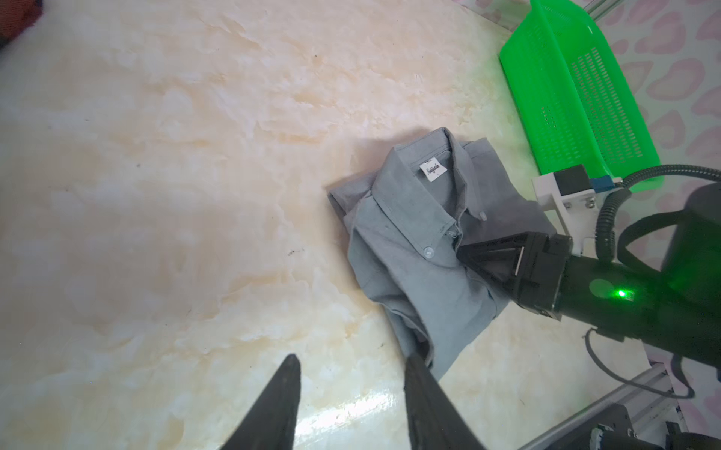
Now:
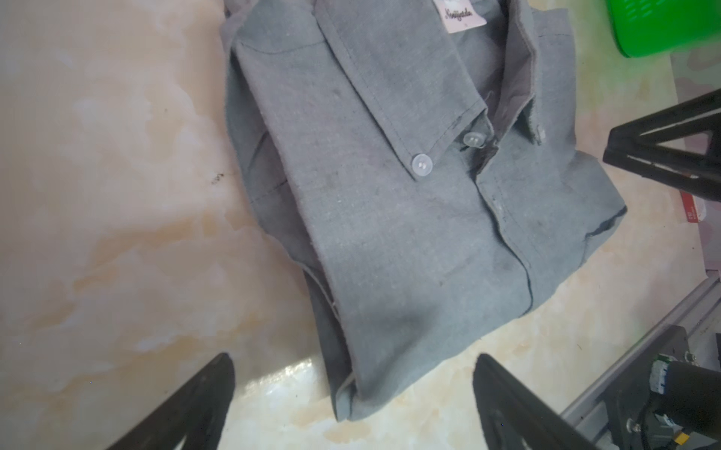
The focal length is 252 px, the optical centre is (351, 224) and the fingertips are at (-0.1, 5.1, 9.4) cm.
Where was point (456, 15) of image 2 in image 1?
[432, 170]
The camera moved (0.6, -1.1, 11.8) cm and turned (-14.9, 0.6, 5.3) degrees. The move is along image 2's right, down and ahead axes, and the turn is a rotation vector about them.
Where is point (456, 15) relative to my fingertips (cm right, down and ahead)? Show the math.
Same point in image 1: (432, 170)
Lens distortion: small, but non-square pixels can throw off triangulation
Depth ≈ 16.7 cm
Right of the camera ≈ 7.0 cm
Down from the camera ≈ -13.0 cm
Offset = (right, down, depth) - fingertips = (7.0, -13.0, 16.7) - (-0.1, 5.1, 9.4) = (7.1, -18.1, 7.3) cm
Between the fingers? no
